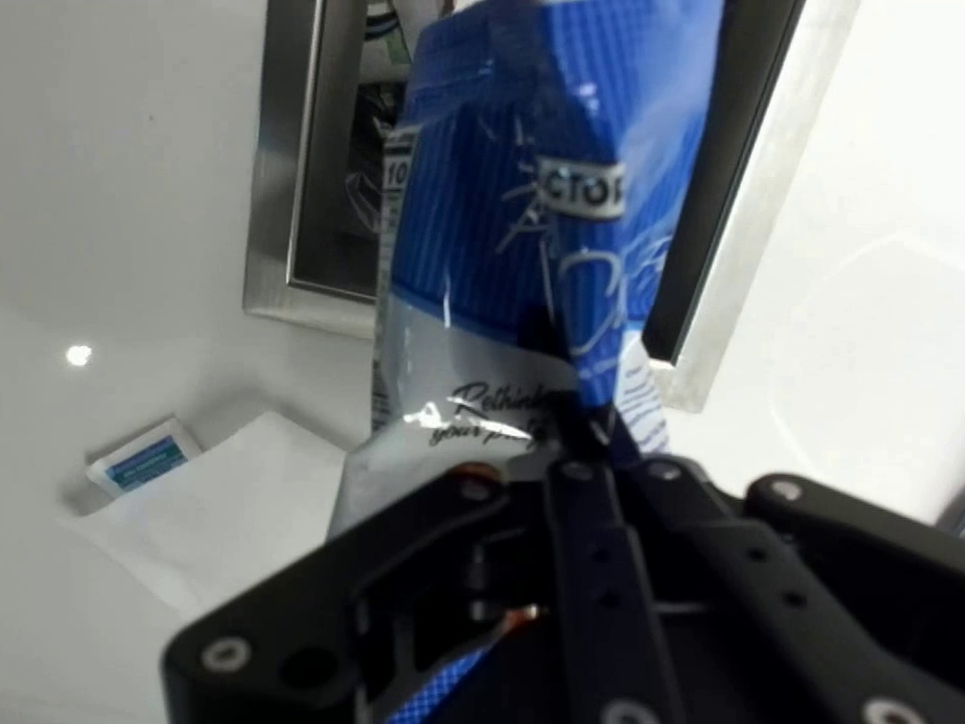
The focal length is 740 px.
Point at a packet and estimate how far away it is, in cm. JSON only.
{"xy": [546, 137], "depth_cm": 12.5}
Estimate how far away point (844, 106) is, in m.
0.244
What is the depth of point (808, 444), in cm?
29.5
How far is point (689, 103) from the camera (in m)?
0.132
